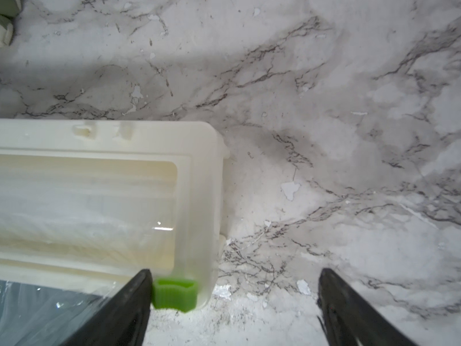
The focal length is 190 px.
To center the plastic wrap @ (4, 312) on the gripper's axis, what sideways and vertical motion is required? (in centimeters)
It's 24.2 cm to the left and 12.9 cm down in the gripper's frame.
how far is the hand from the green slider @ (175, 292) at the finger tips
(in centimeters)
It's 2.8 cm.
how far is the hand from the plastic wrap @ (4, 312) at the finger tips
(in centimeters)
It's 28.0 cm.
